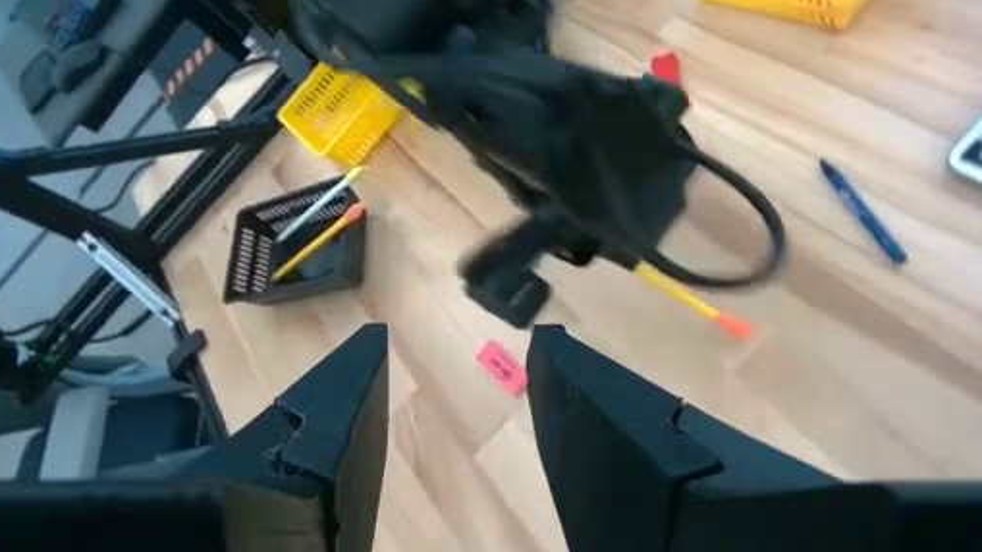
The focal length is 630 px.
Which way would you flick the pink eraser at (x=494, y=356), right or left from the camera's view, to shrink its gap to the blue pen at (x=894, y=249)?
right
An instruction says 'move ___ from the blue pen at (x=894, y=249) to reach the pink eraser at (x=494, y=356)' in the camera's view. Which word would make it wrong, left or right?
right
